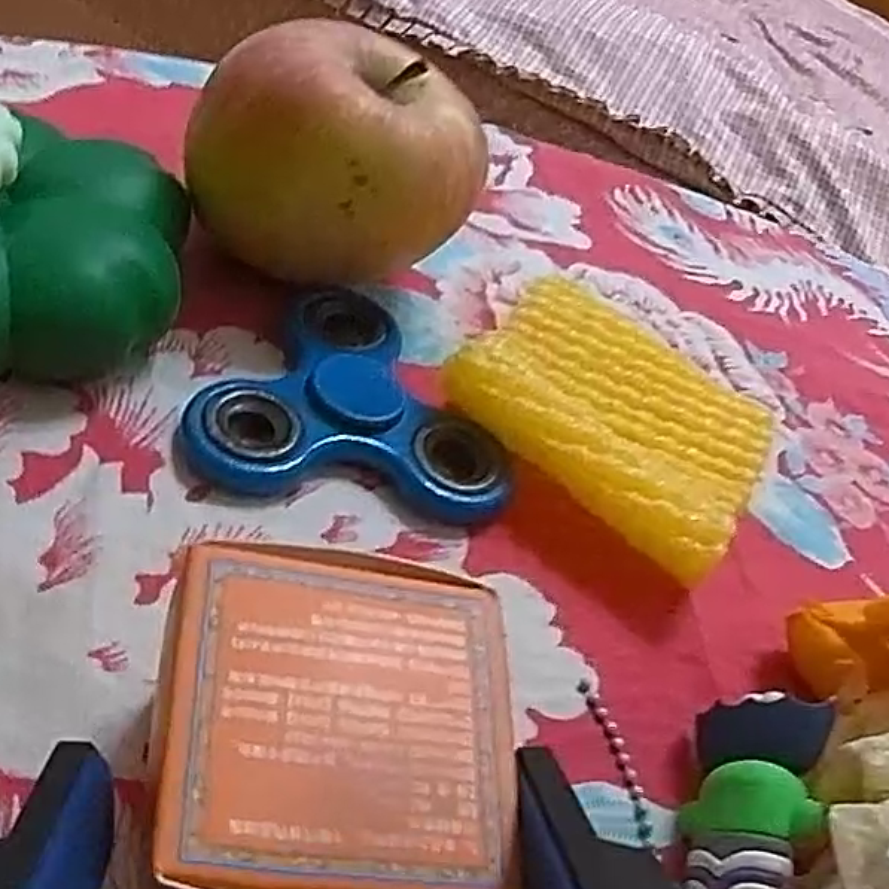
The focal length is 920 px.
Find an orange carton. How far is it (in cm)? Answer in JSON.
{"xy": [331, 703], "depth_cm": 11.0}
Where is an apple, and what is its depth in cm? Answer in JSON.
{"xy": [331, 145], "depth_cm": 18.8}
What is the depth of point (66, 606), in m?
0.16
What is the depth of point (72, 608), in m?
0.16
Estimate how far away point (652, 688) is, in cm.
18.1
